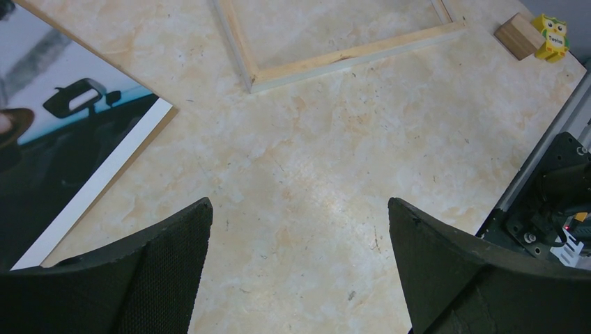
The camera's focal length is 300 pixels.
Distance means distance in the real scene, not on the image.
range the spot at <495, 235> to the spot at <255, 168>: 32.1 cm
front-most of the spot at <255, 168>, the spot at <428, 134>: The spot at <255, 168>
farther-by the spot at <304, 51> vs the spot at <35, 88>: 8.5 cm
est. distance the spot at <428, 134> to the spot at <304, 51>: 19.7 cm
